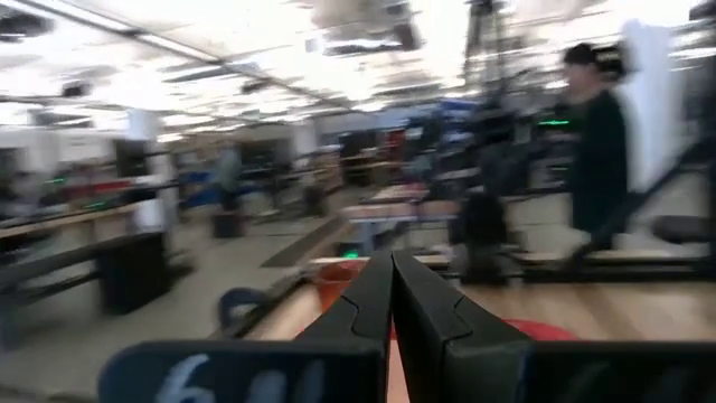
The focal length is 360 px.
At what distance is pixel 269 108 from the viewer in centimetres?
509.6

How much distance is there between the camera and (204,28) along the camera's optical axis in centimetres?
403.6

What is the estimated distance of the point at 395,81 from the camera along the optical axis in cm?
495.0

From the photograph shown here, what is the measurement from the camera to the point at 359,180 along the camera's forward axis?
5170 mm

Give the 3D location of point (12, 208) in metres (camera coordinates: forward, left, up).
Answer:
(2.887, 2.799, -0.031)

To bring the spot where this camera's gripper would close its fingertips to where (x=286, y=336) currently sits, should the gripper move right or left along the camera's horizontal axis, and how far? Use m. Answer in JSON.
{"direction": "left", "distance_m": 0.121}

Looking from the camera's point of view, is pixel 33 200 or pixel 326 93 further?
pixel 326 93

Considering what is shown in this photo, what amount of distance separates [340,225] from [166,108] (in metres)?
2.81

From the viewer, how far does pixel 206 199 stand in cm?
505.0

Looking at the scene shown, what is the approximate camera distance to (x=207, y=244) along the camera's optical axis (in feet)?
16.27

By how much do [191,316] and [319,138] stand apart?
3.12 m

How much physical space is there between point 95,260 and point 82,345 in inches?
30.15

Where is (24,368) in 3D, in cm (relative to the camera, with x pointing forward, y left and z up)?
(223.7, 209.4, -101.9)

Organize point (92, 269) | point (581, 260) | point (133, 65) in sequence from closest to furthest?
point (581, 260) < point (92, 269) < point (133, 65)

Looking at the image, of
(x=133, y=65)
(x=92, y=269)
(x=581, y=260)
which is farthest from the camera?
(x=133, y=65)

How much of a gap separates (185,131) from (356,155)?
235.0cm

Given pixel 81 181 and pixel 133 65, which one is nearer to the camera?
pixel 81 181

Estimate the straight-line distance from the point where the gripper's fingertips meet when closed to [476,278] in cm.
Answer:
60.3

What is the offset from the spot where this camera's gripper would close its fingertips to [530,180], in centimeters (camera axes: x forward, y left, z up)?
(36.1, -21.2, 5.1)

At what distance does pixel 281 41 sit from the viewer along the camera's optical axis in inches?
171.02

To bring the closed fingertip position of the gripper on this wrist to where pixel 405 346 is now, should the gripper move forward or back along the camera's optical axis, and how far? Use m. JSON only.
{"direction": "back", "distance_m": 0.025}

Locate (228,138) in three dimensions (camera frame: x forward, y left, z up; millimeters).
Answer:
(5045, 1839, 931)

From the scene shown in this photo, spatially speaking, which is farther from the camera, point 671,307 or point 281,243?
point 281,243

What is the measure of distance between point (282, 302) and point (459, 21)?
437.6cm

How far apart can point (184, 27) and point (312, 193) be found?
2.54 m

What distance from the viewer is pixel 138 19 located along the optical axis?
147.33 inches

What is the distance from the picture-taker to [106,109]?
175.44 inches
